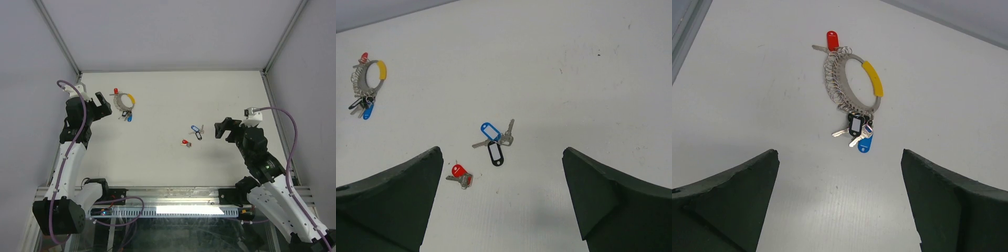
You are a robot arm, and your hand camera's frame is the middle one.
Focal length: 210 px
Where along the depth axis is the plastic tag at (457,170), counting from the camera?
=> Approx. 37.5 centimetres
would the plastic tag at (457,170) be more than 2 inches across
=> No
